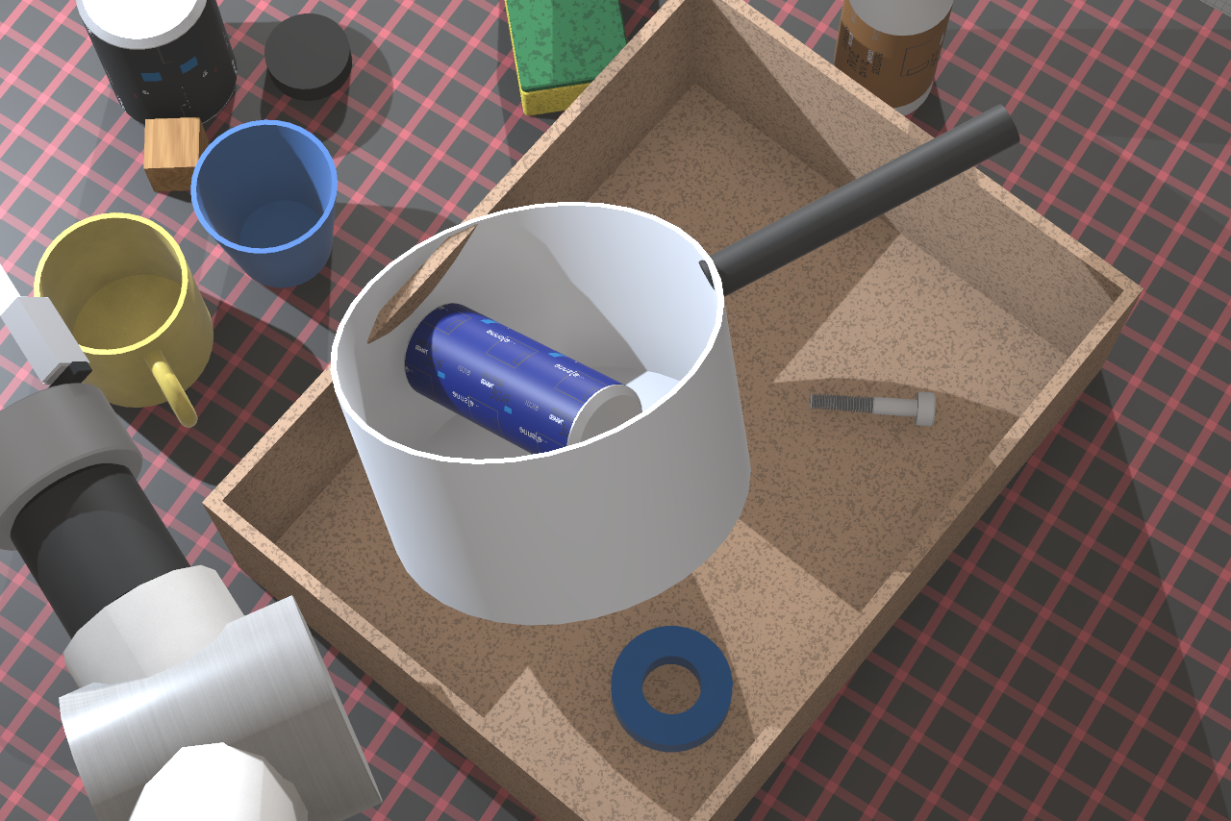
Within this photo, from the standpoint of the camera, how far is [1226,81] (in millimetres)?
1423

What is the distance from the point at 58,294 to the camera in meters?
1.331

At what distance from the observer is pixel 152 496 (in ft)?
4.400

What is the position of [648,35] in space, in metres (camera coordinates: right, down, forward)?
(0.018, -0.205, 1.301)

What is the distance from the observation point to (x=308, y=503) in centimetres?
133.1

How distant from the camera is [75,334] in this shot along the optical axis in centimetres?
137.0

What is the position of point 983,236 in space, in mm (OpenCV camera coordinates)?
(203, -96, 1315)

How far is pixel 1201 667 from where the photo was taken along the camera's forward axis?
1.304 meters

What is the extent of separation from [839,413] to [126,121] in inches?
17.99

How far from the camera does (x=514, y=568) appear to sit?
46.01 inches

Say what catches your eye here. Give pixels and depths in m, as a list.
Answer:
- cap [308, 57]: 1.416 m

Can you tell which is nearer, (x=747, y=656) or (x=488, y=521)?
(x=488, y=521)

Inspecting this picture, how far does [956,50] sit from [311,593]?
20.70 inches

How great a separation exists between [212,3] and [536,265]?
243 millimetres

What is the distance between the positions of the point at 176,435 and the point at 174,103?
194mm

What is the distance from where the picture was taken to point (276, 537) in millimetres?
1324

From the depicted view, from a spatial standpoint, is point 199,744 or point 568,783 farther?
point 568,783

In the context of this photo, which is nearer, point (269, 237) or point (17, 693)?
point (17, 693)
